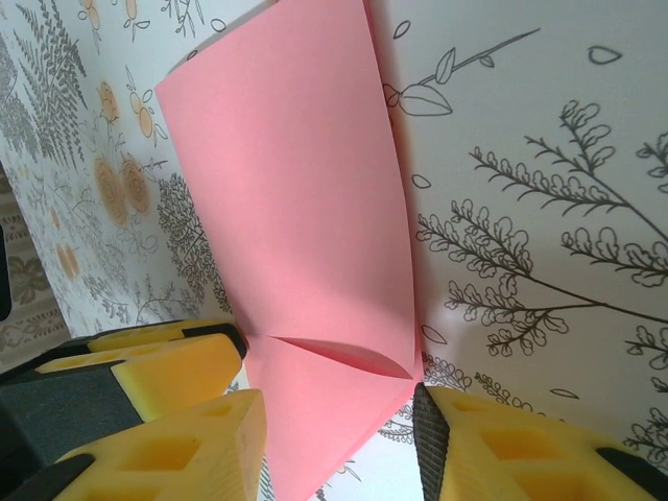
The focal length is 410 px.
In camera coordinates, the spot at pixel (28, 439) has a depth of 11.8 centimetres.
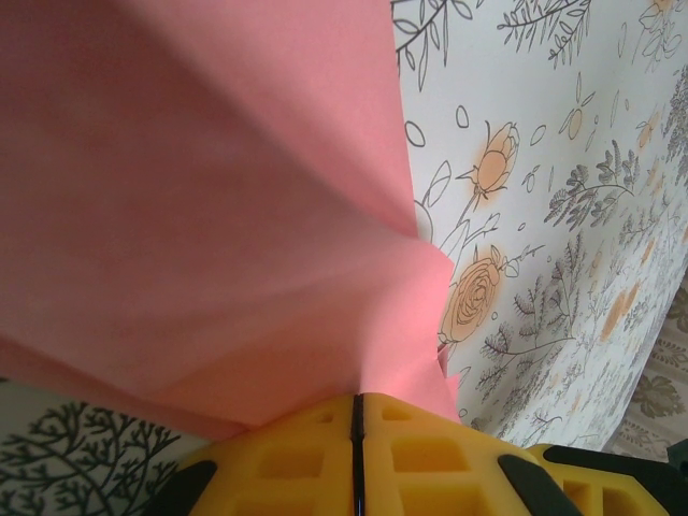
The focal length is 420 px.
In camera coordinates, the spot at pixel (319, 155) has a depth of 6.4 centimetres.
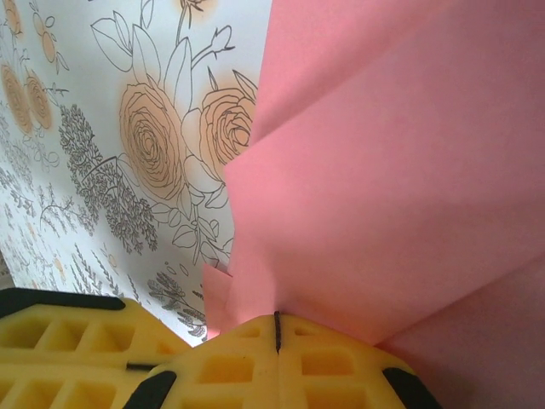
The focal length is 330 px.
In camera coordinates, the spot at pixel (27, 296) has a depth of 10.3 centimetres.
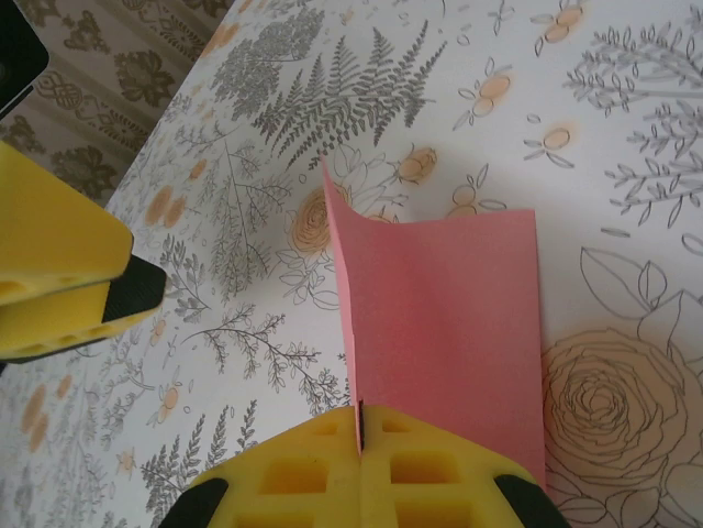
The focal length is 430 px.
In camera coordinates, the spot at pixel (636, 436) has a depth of 10.2 centimetres.
